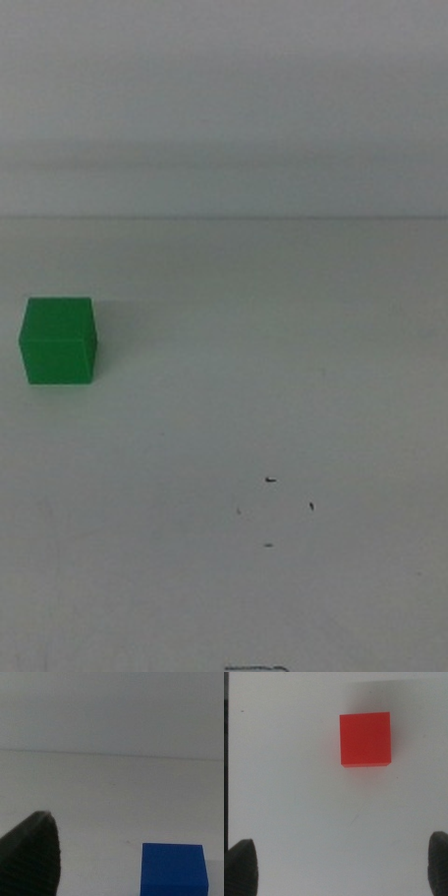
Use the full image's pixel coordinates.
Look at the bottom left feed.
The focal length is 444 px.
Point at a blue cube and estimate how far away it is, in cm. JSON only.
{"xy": [173, 870], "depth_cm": 33.9}
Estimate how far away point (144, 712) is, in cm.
65.5
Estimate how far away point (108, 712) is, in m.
0.653
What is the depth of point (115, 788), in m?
0.569
